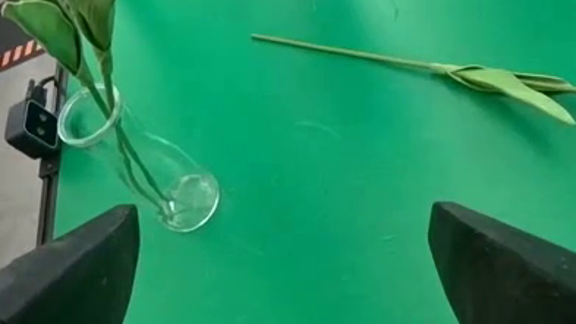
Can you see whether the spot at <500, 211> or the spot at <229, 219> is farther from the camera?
The spot at <229, 219>.
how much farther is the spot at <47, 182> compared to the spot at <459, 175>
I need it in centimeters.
Approximately 13.2 centimetres.
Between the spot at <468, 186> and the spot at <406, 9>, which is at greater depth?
The spot at <406, 9>.
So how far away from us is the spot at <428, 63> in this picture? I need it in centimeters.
Approximately 40.7 centimetres.
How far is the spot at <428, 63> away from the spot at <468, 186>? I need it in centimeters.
Approximately 11.3 centimetres.
